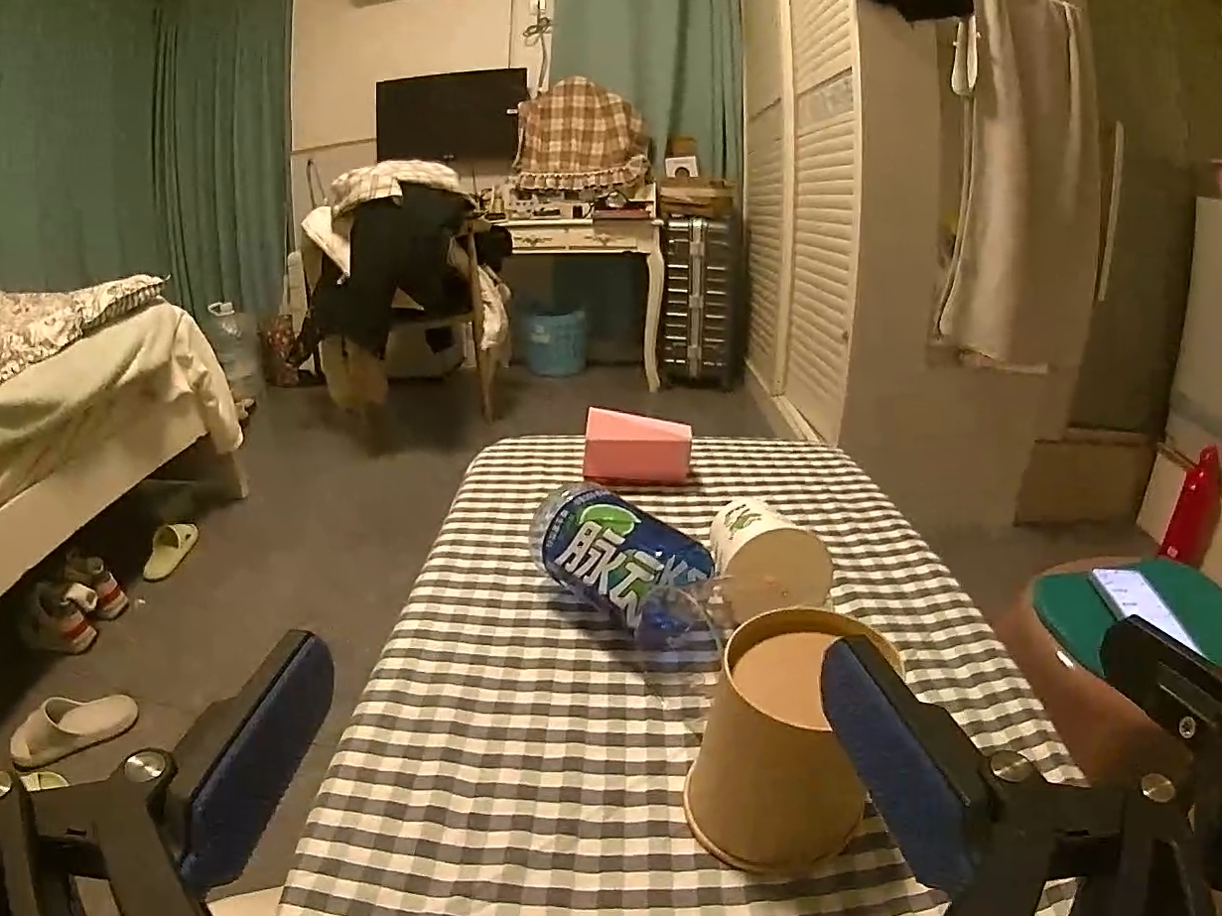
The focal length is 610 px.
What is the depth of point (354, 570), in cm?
130.6
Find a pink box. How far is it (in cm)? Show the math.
Location: (636, 443)
Endpoints: (585, 445), (690, 452)
Size in the image = √((690 − 585)² + (452 − 445)²) = 105 px
Physical size ≈ 9.4 cm
Distance = focal length × physical size ÷ size in the image = 610 × 9.4 ÷ 105 = 54.6 cm
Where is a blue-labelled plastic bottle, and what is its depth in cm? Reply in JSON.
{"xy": [624, 562], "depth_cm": 33.4}
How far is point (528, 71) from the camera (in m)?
2.36
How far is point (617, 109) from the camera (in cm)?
233.0
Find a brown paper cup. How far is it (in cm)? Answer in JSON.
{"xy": [773, 745], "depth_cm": 18.7}
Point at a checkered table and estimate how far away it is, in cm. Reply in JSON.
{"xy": [520, 830], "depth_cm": 22.9}
